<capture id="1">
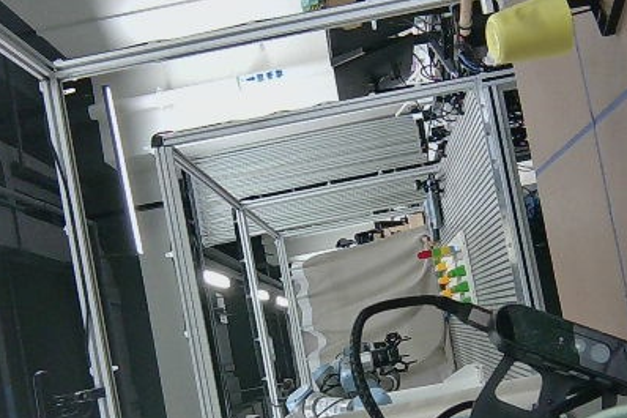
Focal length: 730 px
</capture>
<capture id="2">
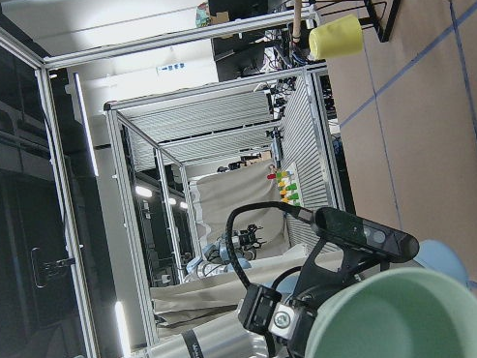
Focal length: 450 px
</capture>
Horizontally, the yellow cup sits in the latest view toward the right.
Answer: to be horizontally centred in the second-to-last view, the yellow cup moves left.
